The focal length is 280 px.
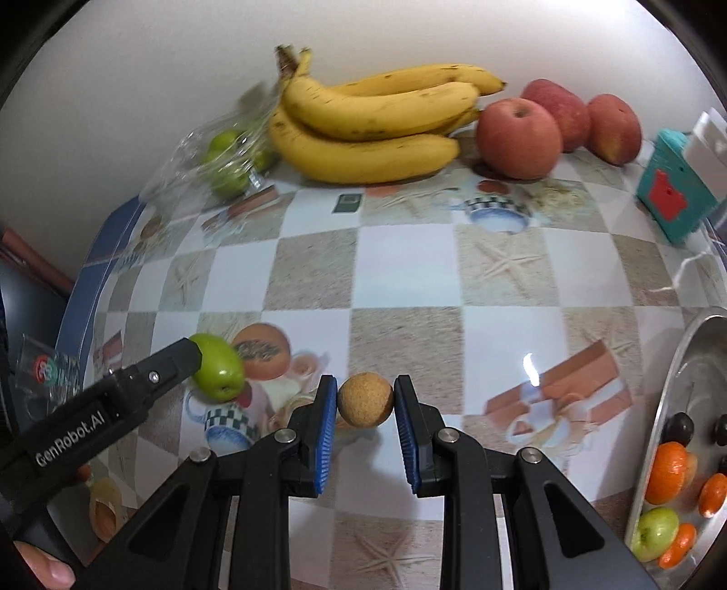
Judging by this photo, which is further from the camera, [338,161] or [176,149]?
[176,149]

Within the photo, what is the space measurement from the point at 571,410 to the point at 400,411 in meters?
0.107

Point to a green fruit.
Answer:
(655, 530)

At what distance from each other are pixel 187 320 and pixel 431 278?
199mm

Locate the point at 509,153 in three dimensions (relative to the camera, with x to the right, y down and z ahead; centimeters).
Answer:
(10.7, -11.6, 15.8)

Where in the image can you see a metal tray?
(681, 385)

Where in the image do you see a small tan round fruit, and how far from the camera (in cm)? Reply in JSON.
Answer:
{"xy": [365, 399], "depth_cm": 11.2}

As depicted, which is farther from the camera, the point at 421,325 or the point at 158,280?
the point at 158,280

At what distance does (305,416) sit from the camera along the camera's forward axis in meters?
0.094

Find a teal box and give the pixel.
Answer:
[672,195]

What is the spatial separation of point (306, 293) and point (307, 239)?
4.6cm

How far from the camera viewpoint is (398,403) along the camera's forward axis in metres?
0.103

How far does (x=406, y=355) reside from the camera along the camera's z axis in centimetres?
15.4

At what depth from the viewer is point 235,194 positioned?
249 millimetres

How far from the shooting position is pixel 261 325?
0.186 metres

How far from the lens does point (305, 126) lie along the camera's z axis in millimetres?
203

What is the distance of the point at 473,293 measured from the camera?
0.157 metres

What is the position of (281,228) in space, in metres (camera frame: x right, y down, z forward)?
(-0.067, -0.069, 0.215)

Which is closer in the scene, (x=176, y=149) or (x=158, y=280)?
(x=158, y=280)

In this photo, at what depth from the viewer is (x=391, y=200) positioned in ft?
0.654

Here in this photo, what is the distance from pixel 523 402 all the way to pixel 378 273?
0.117 metres
